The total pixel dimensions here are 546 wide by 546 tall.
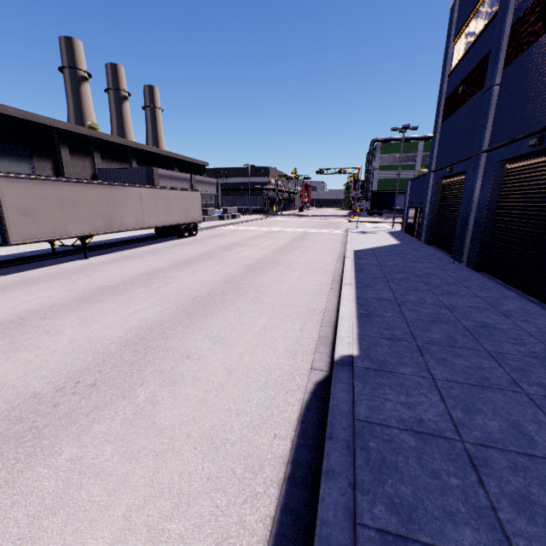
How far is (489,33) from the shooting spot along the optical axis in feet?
40.4

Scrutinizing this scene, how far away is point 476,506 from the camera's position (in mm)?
2562

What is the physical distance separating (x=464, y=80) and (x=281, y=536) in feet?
67.4

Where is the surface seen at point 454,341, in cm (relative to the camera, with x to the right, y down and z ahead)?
(374, 142, 562)

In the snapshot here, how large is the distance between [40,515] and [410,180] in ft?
98.1

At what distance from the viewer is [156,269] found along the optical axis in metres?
12.5

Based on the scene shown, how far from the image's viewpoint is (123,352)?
18.4 feet

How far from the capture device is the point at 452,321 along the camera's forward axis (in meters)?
6.61

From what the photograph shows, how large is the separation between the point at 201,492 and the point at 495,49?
1725cm

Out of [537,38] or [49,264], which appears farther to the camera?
[49,264]

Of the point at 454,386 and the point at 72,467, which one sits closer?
the point at 72,467

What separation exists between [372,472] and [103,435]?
338cm

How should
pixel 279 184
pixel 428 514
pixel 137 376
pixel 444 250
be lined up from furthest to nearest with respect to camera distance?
pixel 279 184, pixel 444 250, pixel 137 376, pixel 428 514

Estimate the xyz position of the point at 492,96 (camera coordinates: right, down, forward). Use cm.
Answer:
(900, -722, 1119)

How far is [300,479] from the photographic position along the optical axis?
3.00m

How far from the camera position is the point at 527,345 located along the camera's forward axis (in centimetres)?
548

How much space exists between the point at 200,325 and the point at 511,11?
53.0ft

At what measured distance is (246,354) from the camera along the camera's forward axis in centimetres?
557

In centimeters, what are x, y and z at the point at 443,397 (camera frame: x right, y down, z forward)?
(250, 182, 401)

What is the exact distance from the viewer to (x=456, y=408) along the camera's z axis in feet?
12.4

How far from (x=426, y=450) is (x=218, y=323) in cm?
501

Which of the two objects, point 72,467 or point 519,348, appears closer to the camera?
point 72,467

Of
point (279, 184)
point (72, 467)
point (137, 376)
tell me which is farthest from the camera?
point (279, 184)
